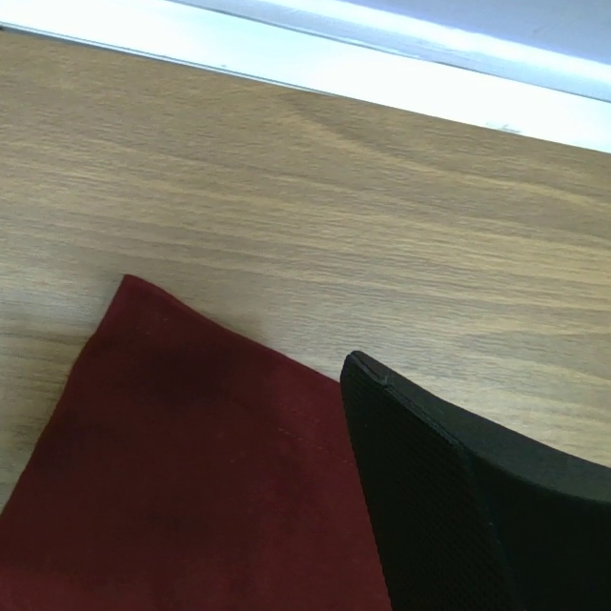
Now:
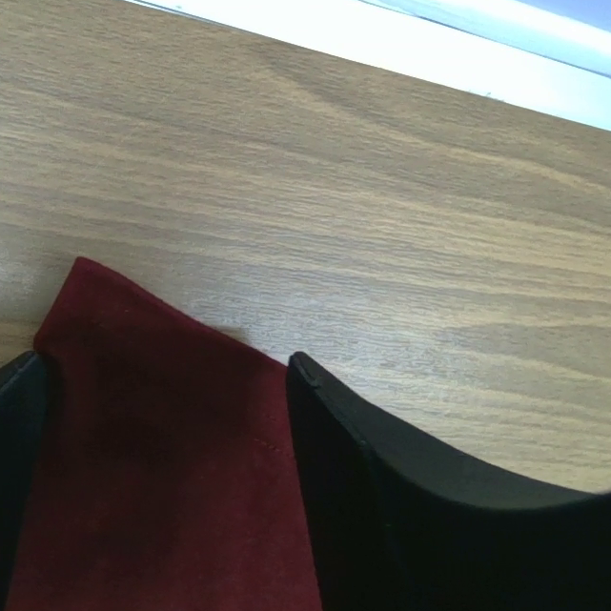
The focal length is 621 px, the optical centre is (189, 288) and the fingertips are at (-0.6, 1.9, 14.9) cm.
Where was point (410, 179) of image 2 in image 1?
[426, 203]
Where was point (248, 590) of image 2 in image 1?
[279, 564]
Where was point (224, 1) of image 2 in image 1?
[262, 58]
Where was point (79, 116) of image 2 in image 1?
[139, 159]
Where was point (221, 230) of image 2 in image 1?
[258, 249]
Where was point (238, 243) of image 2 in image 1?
[273, 260]
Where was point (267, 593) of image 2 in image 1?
[297, 567]
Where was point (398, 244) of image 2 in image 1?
[417, 260]
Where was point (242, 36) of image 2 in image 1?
[274, 88]
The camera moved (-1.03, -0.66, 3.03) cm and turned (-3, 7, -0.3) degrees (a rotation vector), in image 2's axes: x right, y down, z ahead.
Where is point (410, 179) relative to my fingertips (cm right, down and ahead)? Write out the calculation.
In image 1: (426, 203)
Lens distortion: small
Corrected for the turn = (426, 203) rotated by (3, -7, 0.3) degrees = (345, 174)
Disparity in x = 345 - 410 = -65 px
Pixels from centre = 345 - 189 = 156 px
Depth = (focal length × move right - pixels from centre × move ahead) / disparity = (621 × (-1.03) - 156 × 3.03) / (-65) = (-639.63 - 472.68) / (-65) = -1112.31 / (-65) = 17.1 cm
Right of the camera = (x - centre x) × depth / focal length = (410 - 189) × 17.1 / 621 = 6.1 cm
Down from the camera = (y - centre y) × depth / focal length = (179 - 288) × 17.1 / 621 = -3.0 cm
From the fingertips = (right, down, depth) - fingertips = (6.1, -3.0, 17.1) - (-0.6, 1.9, 14.9) = (6.7, -4.9, 2.2) cm
Between the fingers? no
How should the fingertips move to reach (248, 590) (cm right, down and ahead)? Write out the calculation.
In image 1: (279, 564)
Lens distortion: small
Corrected for the turn = (279, 564) rotated by (3, -7, 0.3) degrees = (200, 524)
Disparity in y = 524 - 590 = -66 px
Pixels from centre = 524 - 288 = 236 px
Depth = (focal length × move down - pixels from centre × move ahead) / disparity = (621 × (-0.66) - 236 × 3.03) / (-66) = (-409.86 - 715.08) / (-66) = -1124.94 / (-66) = 17.0 cm
Right of the camera = (x - centre x) × depth / focal length = (248 - 189) × 17.0 / 621 = 1.6 cm
Down from the camera = (y - centre y) × depth / focal length = (590 - 288) × 17.0 / 621 = 8.3 cm
From the fingertips = (right, down, depth) - fingertips = (1.6, 8.3, 17.0) - (-0.6, 1.9, 14.9) = (2.2, 6.4, 2.1) cm
Between the fingers? no
